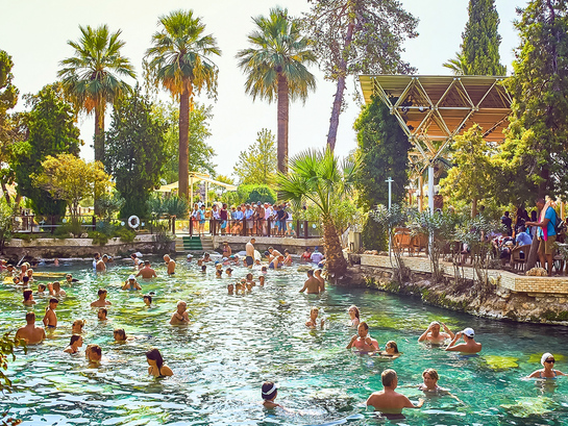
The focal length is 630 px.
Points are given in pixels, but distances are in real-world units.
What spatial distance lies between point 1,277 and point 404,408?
65.1 ft

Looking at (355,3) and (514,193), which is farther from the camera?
(355,3)

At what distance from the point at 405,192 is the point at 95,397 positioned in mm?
17348

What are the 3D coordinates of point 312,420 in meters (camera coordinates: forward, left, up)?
(9.91, -0.44, -3.25)

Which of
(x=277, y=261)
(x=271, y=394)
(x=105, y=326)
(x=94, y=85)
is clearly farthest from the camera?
(x=94, y=85)

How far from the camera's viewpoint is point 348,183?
24983 mm

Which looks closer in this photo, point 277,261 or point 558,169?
point 558,169

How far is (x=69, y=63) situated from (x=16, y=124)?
7.93 metres

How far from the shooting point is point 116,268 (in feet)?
98.0

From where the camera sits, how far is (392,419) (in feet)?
32.6

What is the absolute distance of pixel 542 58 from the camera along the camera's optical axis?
17189mm

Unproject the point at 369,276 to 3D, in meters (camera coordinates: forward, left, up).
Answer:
(24.16, -3.28, -2.44)

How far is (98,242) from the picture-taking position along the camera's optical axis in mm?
33749

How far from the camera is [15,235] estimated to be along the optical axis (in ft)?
106

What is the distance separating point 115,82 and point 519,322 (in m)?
34.6

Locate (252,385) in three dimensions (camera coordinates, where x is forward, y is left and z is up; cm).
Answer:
(1171, 57, -318)

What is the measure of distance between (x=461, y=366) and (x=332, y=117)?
88.1 feet

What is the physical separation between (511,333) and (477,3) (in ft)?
90.6

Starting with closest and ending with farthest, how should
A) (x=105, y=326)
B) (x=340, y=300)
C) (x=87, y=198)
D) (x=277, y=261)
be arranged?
(x=105, y=326) → (x=340, y=300) → (x=277, y=261) → (x=87, y=198)

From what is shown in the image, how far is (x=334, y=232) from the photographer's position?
24171mm

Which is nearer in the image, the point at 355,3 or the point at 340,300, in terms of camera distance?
the point at 340,300

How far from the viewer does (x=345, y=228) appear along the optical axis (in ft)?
90.4

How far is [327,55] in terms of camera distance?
124 feet
